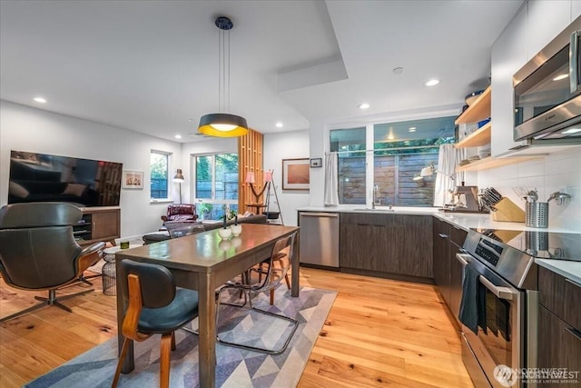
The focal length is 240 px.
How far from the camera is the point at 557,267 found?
0.83 m

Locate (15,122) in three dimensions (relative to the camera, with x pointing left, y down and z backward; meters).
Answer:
(4.75, -1.24, -4.13)

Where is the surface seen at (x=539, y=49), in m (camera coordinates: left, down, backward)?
(-1.52, -0.88, -1.46)

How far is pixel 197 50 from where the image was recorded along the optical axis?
2615 millimetres

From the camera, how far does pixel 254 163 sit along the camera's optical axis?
6.24 metres

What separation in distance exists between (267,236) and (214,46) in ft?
6.84

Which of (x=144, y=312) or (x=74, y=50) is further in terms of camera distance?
(x=74, y=50)

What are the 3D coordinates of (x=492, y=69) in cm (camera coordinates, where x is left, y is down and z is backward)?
(-173, -106, -204)

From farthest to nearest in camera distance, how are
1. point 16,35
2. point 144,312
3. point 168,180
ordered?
point 168,180
point 16,35
point 144,312

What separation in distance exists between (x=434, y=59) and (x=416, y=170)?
182 cm

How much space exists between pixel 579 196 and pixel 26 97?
6.80 meters

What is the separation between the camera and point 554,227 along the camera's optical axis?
1.77m

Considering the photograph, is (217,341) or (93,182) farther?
(93,182)

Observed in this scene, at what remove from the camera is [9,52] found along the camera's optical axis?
2631mm

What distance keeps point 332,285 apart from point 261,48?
9.51 ft

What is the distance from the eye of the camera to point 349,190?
4.19m

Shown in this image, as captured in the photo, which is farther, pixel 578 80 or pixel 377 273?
pixel 377 273

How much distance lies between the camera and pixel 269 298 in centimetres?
264

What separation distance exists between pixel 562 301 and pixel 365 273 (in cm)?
269

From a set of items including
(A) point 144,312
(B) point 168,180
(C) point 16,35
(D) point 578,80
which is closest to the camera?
(D) point 578,80

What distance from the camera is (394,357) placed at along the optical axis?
173cm

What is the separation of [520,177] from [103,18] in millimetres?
4056

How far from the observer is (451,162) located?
3404 millimetres
